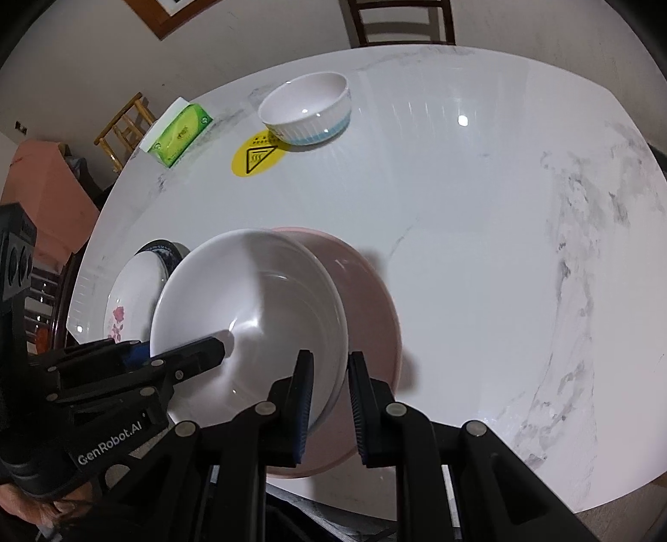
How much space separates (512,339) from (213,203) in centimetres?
36.9

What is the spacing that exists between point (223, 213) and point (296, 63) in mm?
407

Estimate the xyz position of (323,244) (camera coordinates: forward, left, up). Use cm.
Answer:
(15.3, 0.6, 1.5)

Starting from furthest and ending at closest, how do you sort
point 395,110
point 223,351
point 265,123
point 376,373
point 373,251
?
point 395,110 → point 265,123 → point 373,251 → point 223,351 → point 376,373

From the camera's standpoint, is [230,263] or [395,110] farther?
[395,110]

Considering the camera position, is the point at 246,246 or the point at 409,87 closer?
the point at 246,246

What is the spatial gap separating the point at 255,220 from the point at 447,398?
0.851 feet

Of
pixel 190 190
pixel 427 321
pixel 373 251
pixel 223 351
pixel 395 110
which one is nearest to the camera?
pixel 223 351

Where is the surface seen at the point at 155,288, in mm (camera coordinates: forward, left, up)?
(290, 235, -19)

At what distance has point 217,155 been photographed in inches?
14.53

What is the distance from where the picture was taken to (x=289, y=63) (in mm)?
448

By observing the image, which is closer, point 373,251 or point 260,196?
point 373,251

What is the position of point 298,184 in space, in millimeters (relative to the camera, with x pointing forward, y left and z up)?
(285, 39, 98)

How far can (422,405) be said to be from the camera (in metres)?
0.171

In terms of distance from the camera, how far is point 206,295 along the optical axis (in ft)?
0.489

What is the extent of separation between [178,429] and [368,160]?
282 mm

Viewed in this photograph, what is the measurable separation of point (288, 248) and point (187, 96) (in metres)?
1.468

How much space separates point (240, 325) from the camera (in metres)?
0.165

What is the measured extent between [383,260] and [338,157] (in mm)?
140

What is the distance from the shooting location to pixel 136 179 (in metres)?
0.479

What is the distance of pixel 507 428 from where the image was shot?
14.2 centimetres

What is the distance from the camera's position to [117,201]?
1.599 ft

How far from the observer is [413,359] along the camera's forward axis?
7.35 inches
